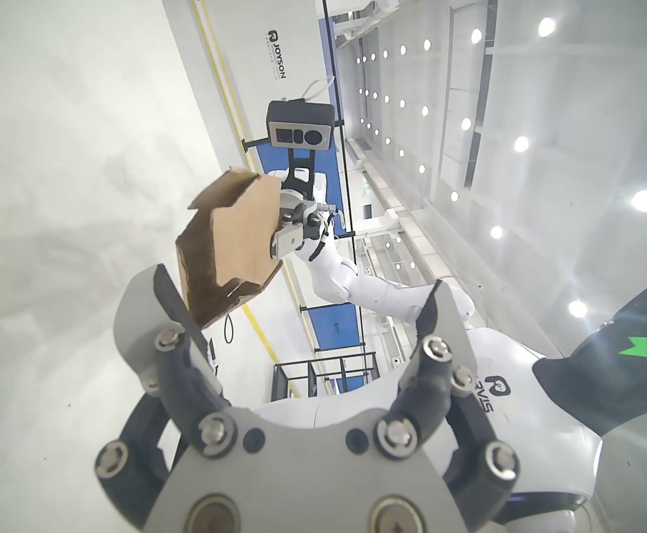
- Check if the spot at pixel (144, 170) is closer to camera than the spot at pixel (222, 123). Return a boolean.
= true
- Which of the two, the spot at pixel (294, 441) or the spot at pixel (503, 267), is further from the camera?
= spot at pixel (503, 267)
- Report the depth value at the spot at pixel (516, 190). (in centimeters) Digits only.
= 364
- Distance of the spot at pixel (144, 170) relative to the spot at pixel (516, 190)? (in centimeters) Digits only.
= 495
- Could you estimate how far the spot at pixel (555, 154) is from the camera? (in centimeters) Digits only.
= 295
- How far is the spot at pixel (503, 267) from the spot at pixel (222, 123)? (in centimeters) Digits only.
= 493
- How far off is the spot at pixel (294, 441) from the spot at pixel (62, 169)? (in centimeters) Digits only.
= 33
